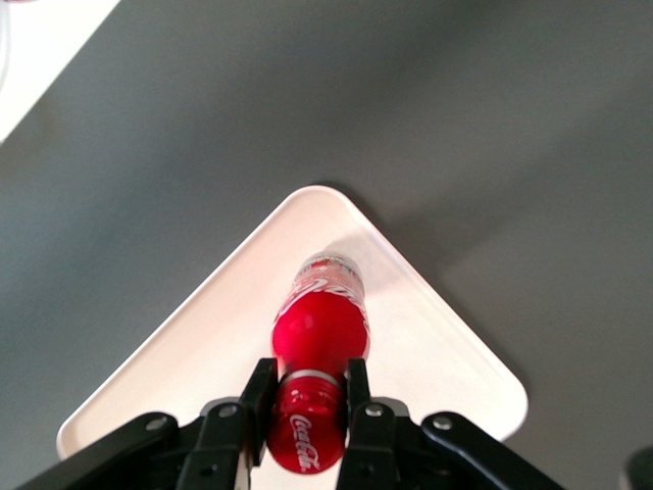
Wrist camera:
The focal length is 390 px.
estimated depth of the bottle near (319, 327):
0.164 meters
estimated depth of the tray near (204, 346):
0.339 meters
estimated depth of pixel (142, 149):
0.319 meters
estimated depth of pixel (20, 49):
0.315 meters
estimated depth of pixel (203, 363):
0.342 meters
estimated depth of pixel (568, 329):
0.310 meters
